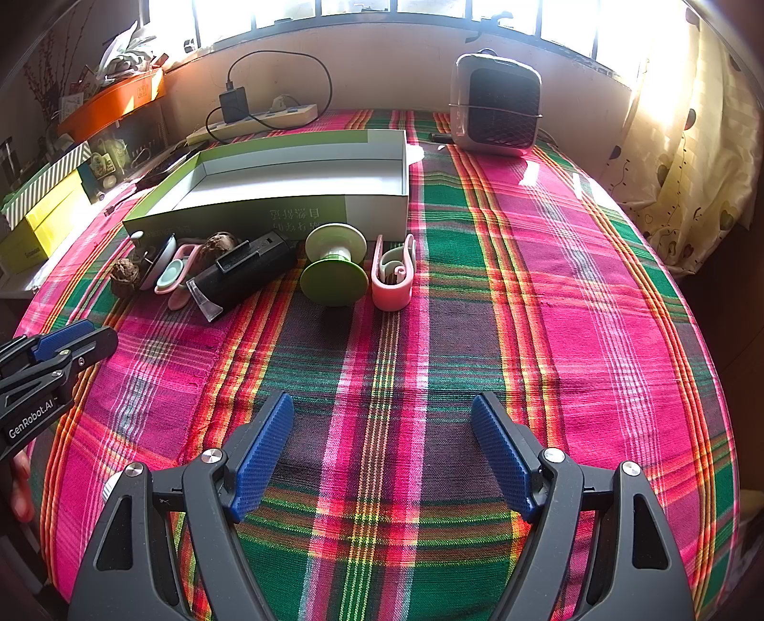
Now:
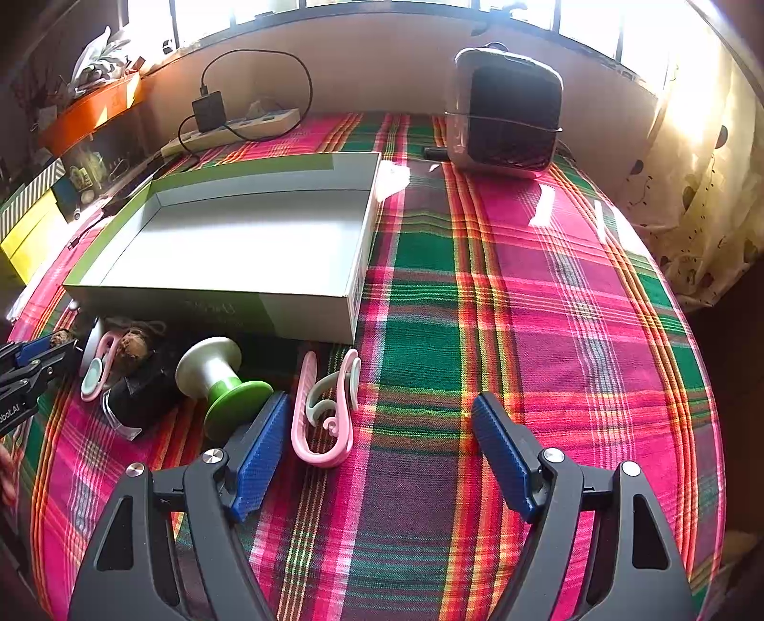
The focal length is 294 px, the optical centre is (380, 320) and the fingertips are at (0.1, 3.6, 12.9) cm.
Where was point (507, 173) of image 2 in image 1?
[500, 152]
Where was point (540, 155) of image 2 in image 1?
[526, 137]
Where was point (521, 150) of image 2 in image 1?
[510, 132]
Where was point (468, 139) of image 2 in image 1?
[468, 125]
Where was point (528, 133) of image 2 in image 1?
[515, 119]
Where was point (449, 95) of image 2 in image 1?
[452, 91]
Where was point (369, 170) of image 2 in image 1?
[399, 142]
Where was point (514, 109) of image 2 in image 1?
[504, 101]
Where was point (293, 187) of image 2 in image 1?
[332, 157]
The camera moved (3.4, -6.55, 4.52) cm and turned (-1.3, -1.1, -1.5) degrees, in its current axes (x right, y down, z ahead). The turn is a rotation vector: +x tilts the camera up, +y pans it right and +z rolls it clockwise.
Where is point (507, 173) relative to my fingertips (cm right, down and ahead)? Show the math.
In image 1: (500, 152)
Lens distortion: too large to triangulate
Depth by eye ~ 24.7 cm
Right of the camera ~ 12.7 cm
Down from the camera ~ -14.6 cm
From the fingertips = (right, down, depth) - fingertips = (12.7, -14.6, 24.7) - (0.1, 3.6, 12.9) = (12.6, -18.2, 11.8) cm
If I closed now, would that point be between the fingertips? no
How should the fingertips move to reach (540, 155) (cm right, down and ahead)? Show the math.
In image 1: (526, 137)
Lens distortion: too large to triangulate
Depth by eye ~ 22.2 cm
Right of the camera ~ 15.7 cm
Down from the camera ~ -16.0 cm
From the fingertips = (right, down, depth) - fingertips = (15.7, -16.0, 22.2) - (0.1, 3.6, 12.9) = (15.6, -19.6, 9.3) cm
If I closed now, would that point be between the fingertips? no
